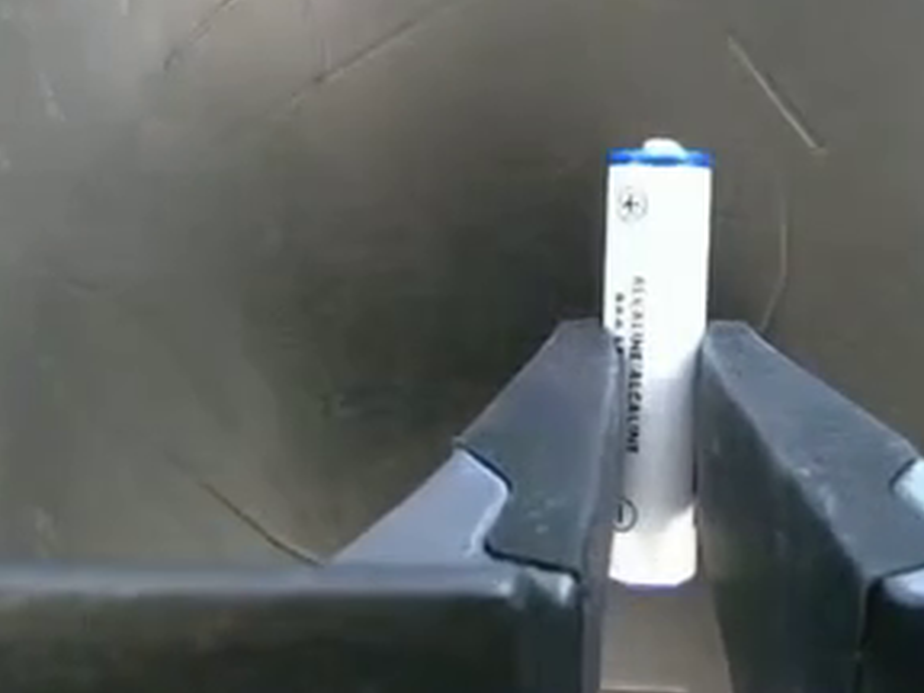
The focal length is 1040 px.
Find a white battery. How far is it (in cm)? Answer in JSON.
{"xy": [659, 174], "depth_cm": 9.8}
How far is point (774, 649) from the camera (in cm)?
7.8
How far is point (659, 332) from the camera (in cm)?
9.9
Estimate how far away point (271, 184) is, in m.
0.104
